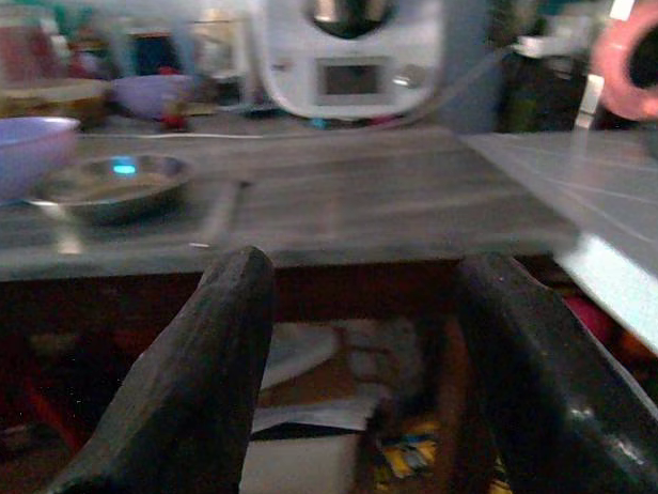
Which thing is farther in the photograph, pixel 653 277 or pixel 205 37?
pixel 205 37

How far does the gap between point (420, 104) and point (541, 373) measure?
64.2cm

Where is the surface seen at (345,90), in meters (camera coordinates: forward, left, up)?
(0.651, -0.025, 0.237)

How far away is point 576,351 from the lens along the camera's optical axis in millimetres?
62

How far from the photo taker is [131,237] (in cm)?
34.2

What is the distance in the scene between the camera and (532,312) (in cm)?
7.1

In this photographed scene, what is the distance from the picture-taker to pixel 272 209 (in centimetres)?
38.8

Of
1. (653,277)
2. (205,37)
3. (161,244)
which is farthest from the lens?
(205,37)

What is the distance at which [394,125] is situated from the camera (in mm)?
656

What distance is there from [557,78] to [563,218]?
477mm

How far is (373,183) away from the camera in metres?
0.444

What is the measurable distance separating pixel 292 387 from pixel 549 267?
578mm

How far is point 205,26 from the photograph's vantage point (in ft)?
2.614

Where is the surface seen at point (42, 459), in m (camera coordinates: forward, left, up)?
(0.937, 0.623, -0.461)

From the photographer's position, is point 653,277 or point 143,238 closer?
point 653,277

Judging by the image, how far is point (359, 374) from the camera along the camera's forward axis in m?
0.839

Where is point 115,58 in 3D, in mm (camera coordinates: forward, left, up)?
(839, 418, 369)

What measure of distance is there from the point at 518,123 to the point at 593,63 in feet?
0.773

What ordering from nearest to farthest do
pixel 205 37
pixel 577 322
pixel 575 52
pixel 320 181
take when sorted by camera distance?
pixel 577 322 → pixel 320 181 → pixel 575 52 → pixel 205 37

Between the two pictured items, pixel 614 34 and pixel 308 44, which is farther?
pixel 308 44

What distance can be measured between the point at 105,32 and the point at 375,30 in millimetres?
521

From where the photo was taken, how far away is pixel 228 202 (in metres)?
0.399

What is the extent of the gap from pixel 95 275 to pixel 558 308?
1.118ft
